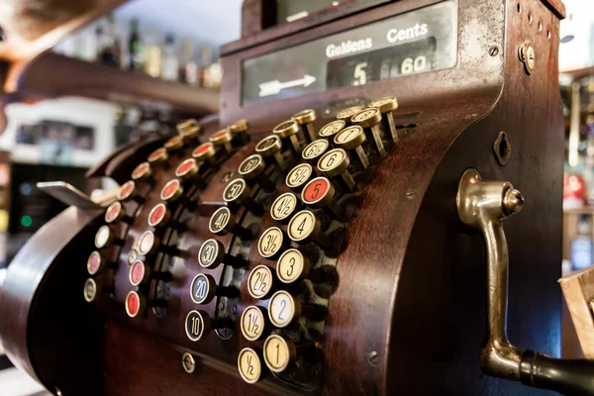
width across the round white key located at (281,309) - 2.0 cm.
the white arrow pointer depth - 56.1 cm.
est. distance the white arrow pointer located at (281,85) to the metal bracket located at (488,223) - 24.4 cm.
